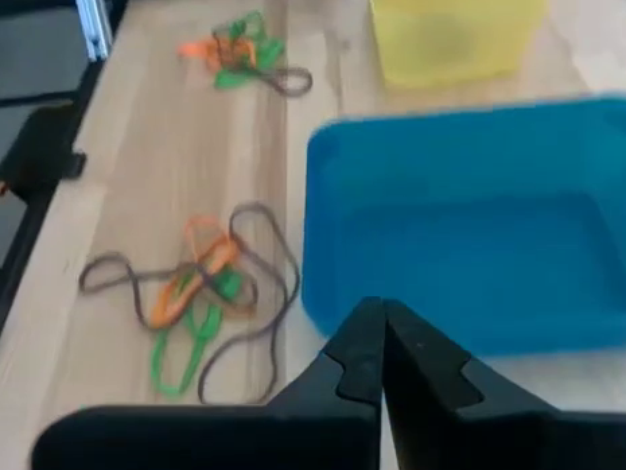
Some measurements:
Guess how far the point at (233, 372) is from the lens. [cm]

Around 24.7 cm

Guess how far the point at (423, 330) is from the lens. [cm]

Around 8.3 cm

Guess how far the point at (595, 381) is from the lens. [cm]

Around 21.0 cm

